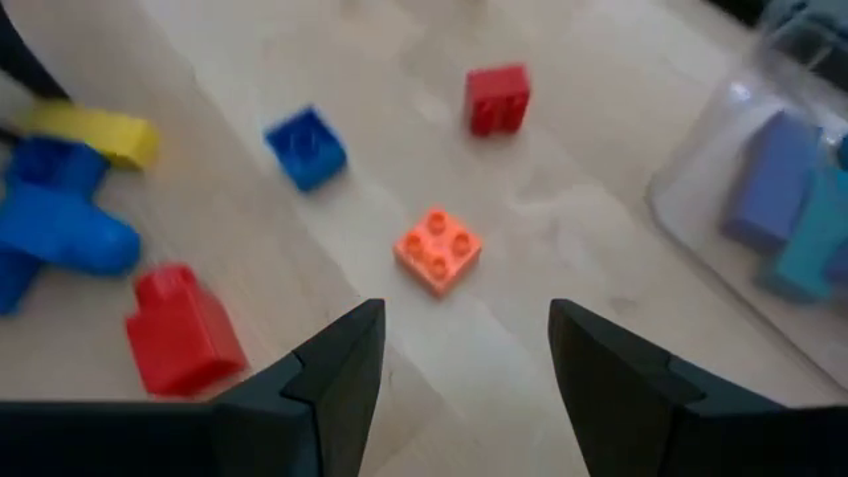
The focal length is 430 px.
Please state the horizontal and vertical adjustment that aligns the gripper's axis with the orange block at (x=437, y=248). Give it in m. left by 0.005 metres, then down by 0.020 metres
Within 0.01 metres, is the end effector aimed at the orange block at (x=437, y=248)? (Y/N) N
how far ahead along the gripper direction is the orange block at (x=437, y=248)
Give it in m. 0.096 metres
